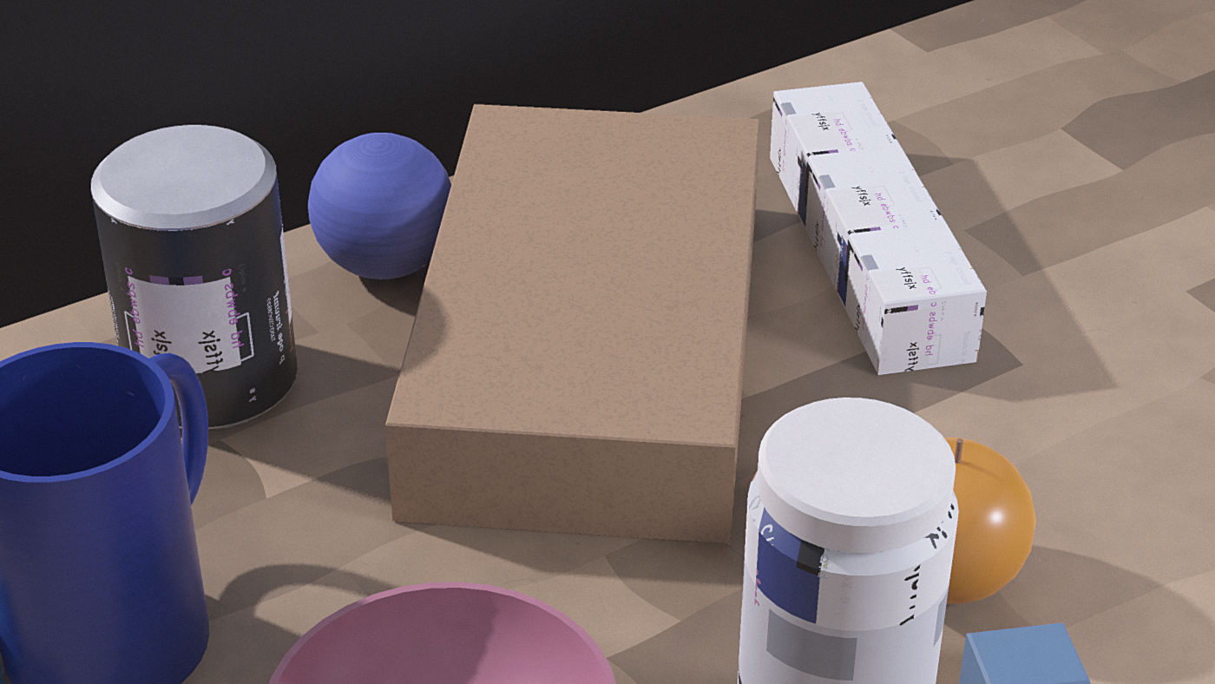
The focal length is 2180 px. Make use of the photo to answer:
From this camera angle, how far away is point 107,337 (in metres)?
0.969

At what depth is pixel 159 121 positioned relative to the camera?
133.0cm

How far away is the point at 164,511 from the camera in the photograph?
757mm

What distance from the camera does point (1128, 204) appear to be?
1.055 metres

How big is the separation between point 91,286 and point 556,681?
677 millimetres

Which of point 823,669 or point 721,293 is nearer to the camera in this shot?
point 823,669

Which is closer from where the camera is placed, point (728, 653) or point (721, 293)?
point (728, 653)

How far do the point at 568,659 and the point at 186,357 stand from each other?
0.719 feet

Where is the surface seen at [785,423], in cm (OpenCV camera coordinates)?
(5.7, 2.6, 69.5)

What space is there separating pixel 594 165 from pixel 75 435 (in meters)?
0.289

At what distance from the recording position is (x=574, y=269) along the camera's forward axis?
0.922 meters

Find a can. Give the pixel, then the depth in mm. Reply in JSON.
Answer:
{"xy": [200, 263], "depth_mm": 861}

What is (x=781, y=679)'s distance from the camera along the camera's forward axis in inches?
27.85

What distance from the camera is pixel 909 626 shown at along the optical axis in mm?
688

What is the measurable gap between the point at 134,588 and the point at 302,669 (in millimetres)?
66

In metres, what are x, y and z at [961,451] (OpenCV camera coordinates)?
(0.131, 0.041, 0.807)

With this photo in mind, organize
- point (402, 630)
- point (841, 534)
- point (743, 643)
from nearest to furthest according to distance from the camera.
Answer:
point (841, 534) < point (743, 643) < point (402, 630)

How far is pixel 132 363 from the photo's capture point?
0.776 metres
